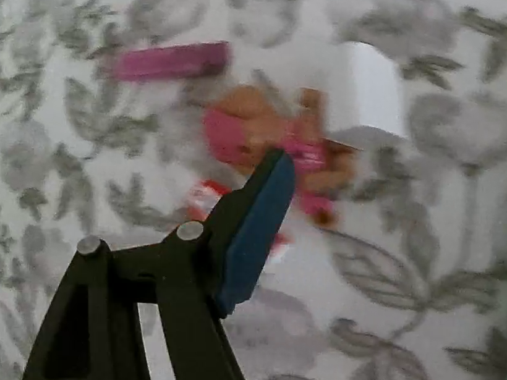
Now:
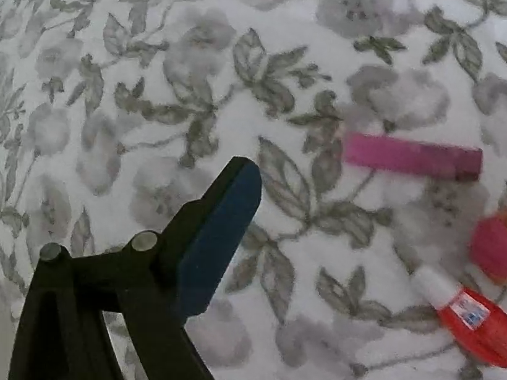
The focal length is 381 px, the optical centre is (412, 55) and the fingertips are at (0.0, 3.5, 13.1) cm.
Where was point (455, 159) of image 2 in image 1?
[200, 55]
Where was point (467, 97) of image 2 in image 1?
out of view
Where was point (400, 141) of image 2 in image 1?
[159, 50]
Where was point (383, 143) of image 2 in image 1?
[145, 55]
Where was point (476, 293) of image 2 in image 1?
[219, 184]
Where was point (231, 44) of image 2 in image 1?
[51, 9]
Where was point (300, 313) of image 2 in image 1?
[101, 227]
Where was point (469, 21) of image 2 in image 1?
out of view
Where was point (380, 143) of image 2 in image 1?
[143, 56]
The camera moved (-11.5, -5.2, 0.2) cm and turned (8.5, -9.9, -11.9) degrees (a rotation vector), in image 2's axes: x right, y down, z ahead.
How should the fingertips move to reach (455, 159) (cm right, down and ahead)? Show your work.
In image 1: (200, 55)
Lens distortion: too large to triangulate
Depth by eye: about 21.5 cm
Right of the camera: about 2.5 cm
Down from the camera: about 6.0 cm
From the fingertips = (right, down, depth) - fingertips = (2.5, 6.0, 21.5) - (0.0, 3.5, 13.1) = (2.5, 2.5, 8.4) cm
Between the fingers? no
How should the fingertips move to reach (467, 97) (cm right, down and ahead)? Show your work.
In image 1: out of view, so can't triangulate
Depth by eye: about 24.9 cm
Right of the camera = (x - centre x) * depth / focal length = (467 - 412) * 24.9 / 381 = 3.6 cm
Down from the camera = (y - centre y) * depth / focal length = (97 - 55) * 24.9 / 381 = 2.7 cm
From the fingertips = (right, down, depth) - fingertips = (3.6, 2.7, 24.9) - (0.0, 3.5, 13.1) = (3.6, -0.8, 11.8) cm
Between the fingers? no
